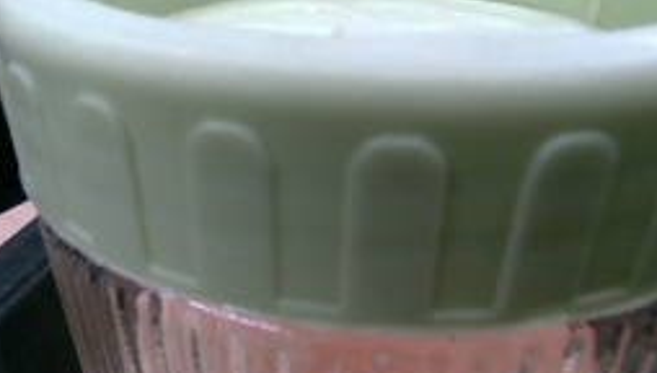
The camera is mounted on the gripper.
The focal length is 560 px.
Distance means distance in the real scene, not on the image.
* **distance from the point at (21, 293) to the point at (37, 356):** 1cm
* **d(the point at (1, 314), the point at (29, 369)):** 1cm
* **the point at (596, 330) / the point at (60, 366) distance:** 7cm
